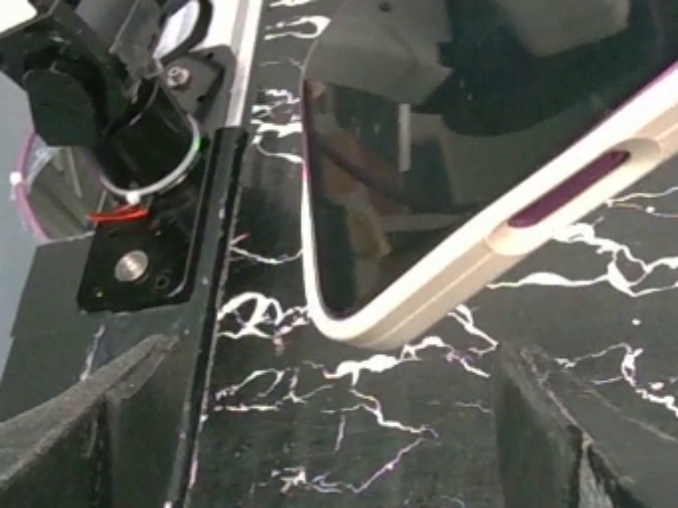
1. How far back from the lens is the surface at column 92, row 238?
It's roughly 51.7 cm from the lens.
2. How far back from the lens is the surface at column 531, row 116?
It's roughly 11.5 cm from the lens.
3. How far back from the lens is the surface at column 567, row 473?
It's roughly 9.2 cm from the lens.
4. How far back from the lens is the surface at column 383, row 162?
It's roughly 14.5 cm from the lens.
